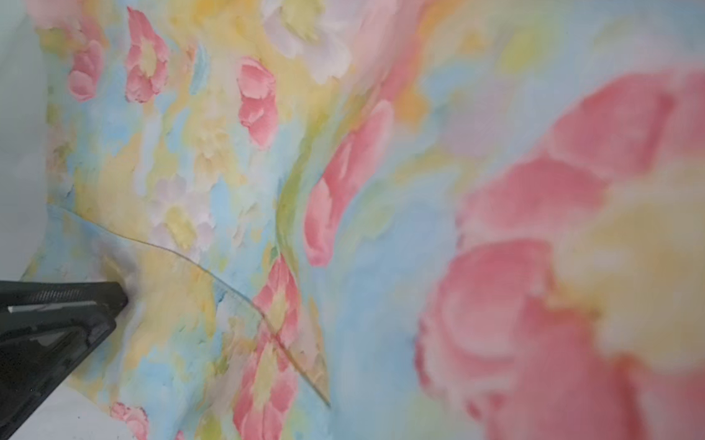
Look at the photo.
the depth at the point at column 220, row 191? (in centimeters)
That's 20.1 centimeters.

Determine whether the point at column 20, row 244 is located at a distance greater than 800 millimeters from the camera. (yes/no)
no

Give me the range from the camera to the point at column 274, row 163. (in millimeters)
177 millimeters.

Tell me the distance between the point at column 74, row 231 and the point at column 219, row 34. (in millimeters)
Somewhere around 178 millimeters.

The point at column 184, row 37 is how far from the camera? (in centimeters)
20.6 centimeters, roughly.

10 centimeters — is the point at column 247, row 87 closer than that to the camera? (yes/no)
no

